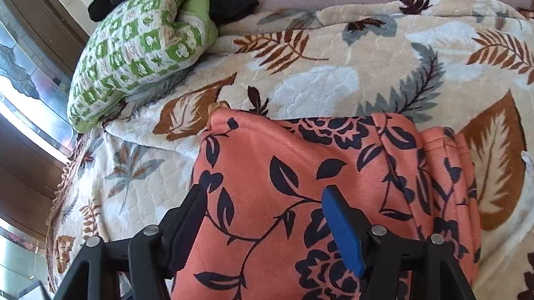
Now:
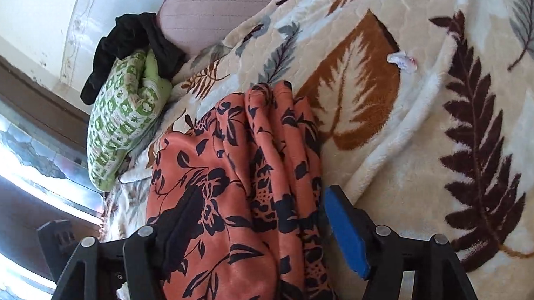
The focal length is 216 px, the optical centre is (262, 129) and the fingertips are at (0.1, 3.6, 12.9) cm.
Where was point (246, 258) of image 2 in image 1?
out of view
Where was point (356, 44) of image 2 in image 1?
[500, 121]
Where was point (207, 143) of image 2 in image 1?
[344, 169]
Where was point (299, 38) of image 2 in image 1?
[446, 74]
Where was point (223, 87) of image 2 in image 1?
[331, 77]
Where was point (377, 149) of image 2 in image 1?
[509, 240]
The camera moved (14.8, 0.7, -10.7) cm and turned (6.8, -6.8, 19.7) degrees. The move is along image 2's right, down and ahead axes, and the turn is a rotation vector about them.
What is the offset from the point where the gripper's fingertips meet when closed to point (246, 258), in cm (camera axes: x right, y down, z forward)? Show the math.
In image 1: out of view, so can't triangulate
Depth by eye ≈ 12.1 cm
Right of the camera ≈ -1.0 cm
Down from the camera ≈ 8.3 cm
Offset = (right, down, depth) − fingertips = (-1.0, 8.3, 12.1) − (0.1, 3.6, 12.9) = (-1.1, 4.7, -0.8) cm
Is that point where the fingertips would close? no
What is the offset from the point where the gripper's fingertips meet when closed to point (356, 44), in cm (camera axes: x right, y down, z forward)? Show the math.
In image 1: (500, 121)
Lens distortion: too large to triangulate
Depth by eye ≈ 19.9 cm
Right of the camera ≈ 9.9 cm
Down from the camera ≈ -9.0 cm
Offset = (right, down, depth) − fingertips = (9.9, -9.0, 19.9) − (0.1, 3.6, 12.9) = (9.8, -12.6, 7.0) cm
Is that point where the fingertips would close? no
